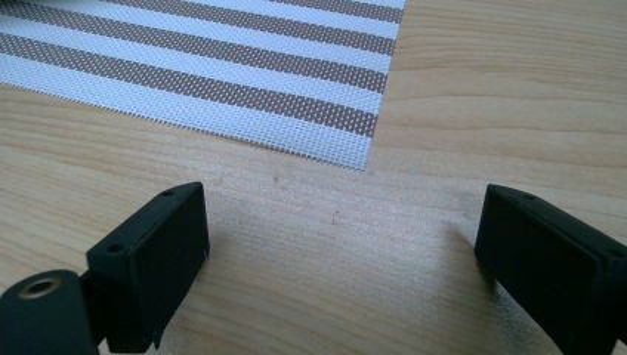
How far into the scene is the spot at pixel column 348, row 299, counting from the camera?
0.096 m

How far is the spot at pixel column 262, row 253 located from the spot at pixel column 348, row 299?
0.030 m

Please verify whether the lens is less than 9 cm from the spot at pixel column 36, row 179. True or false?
false

